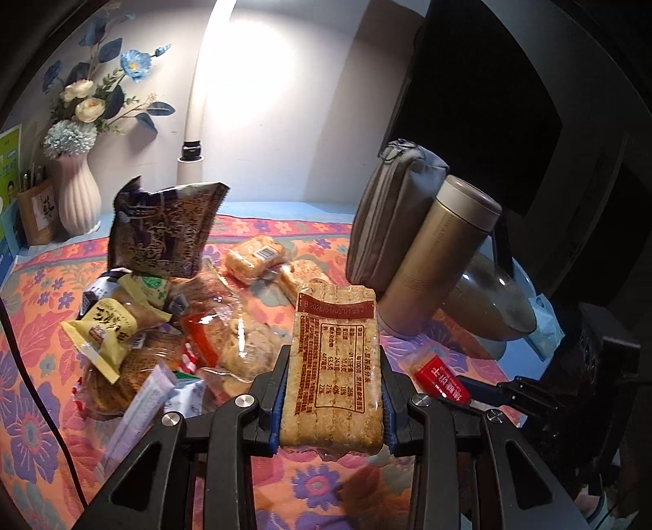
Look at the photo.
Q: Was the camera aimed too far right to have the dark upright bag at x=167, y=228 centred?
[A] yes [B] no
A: [A] yes
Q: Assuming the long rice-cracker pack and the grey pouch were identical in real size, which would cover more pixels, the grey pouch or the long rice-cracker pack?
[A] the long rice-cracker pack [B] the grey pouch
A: [A] the long rice-cracker pack
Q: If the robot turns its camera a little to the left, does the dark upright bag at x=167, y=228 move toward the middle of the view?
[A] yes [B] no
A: [A] yes
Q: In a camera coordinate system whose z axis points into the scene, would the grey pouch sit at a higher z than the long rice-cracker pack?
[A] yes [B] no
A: [A] yes
